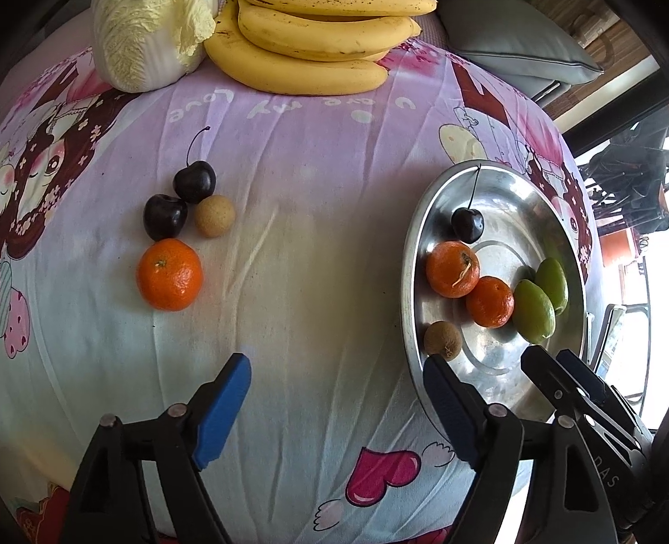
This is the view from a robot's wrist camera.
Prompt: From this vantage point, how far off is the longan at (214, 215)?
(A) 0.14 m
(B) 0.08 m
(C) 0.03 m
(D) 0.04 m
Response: (A) 0.14 m

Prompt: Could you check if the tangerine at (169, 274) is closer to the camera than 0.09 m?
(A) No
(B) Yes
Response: (A) No

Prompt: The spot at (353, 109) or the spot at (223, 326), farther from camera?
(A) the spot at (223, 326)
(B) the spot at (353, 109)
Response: (B) the spot at (353, 109)

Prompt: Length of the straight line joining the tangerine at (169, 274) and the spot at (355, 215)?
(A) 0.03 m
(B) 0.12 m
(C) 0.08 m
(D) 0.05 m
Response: (B) 0.12 m

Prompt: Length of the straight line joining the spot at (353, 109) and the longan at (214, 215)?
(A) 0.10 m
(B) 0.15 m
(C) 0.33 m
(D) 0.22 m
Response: (B) 0.15 m

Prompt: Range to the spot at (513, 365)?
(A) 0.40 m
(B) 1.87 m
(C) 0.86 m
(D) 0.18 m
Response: (D) 0.18 m

